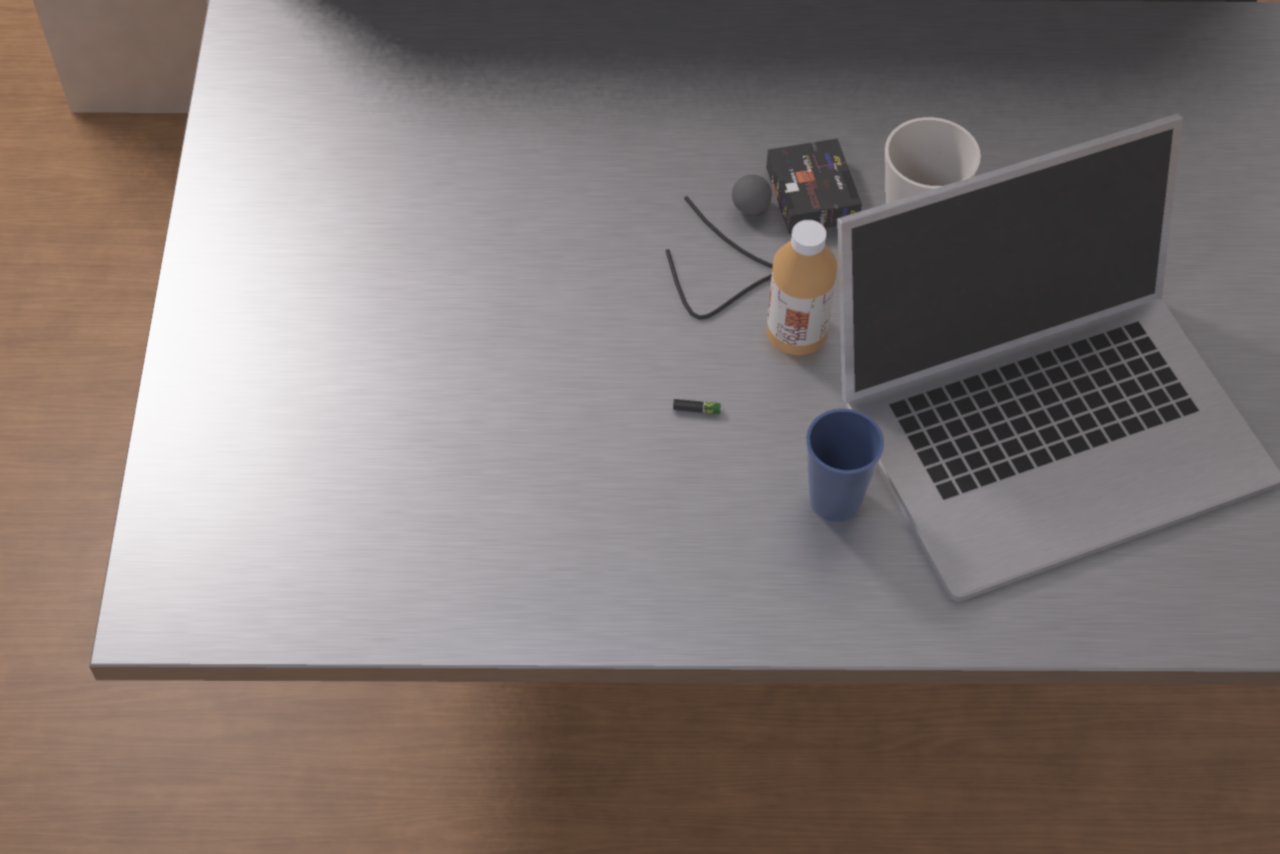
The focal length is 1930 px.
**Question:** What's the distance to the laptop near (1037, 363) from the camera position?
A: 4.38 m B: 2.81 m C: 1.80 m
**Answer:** C

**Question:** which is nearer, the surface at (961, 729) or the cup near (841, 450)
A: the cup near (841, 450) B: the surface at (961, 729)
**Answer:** A

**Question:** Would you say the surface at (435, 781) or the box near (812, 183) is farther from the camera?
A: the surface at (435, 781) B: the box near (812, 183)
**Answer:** A

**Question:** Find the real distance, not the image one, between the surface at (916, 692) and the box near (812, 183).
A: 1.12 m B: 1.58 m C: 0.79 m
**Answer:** C

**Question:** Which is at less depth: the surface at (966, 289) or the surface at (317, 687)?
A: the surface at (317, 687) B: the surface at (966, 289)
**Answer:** B

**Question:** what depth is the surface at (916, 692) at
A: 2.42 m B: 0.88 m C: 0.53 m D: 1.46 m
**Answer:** A

